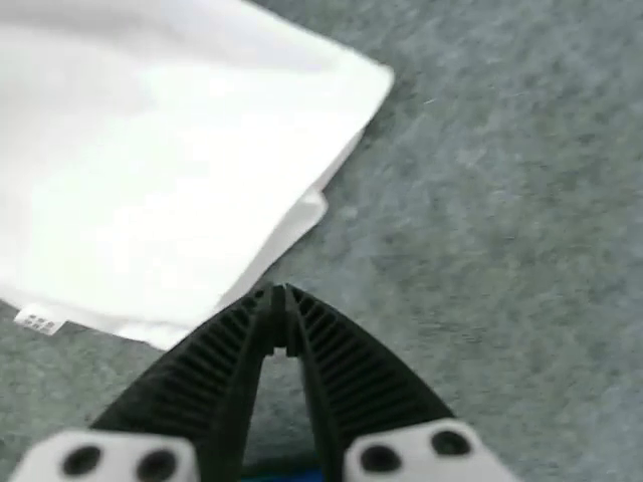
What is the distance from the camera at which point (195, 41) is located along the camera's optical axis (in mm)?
159

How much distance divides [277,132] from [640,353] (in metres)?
0.22

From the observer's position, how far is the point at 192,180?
17.4cm

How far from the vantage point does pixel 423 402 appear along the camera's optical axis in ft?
0.29

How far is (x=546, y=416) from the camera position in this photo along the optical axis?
0.24m

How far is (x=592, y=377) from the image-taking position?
0.23 metres

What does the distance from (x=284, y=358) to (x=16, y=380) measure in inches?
4.54

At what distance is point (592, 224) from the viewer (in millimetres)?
203

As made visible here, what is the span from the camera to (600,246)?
20.8 centimetres

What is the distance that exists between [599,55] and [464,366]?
0.14 meters

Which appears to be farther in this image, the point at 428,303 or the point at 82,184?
the point at 428,303

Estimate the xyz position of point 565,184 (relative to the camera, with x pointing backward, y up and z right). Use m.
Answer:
(-0.194, 0.022, 0.105)

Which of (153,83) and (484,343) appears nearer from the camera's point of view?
(153,83)

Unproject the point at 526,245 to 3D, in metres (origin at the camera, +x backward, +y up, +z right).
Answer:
(-0.202, -0.005, 0.093)

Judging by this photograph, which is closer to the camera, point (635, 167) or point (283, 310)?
point (283, 310)

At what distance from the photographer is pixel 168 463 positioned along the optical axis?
0.237 ft
